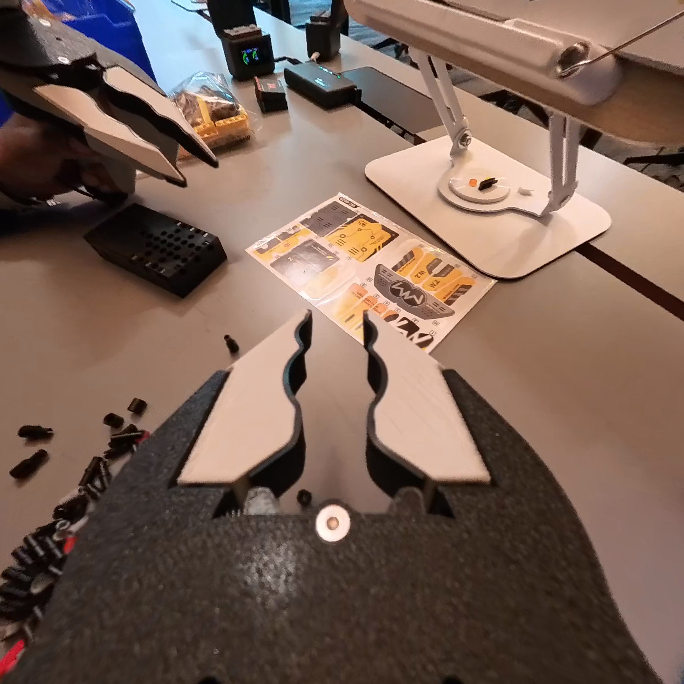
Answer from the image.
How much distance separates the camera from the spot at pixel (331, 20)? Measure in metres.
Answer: approximately 0.50 m
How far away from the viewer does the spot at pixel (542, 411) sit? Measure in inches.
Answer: approximately 7 in
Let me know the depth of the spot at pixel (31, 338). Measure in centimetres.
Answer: approximately 22 cm
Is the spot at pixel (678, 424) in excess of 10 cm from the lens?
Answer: yes
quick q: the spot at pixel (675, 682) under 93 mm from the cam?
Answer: no
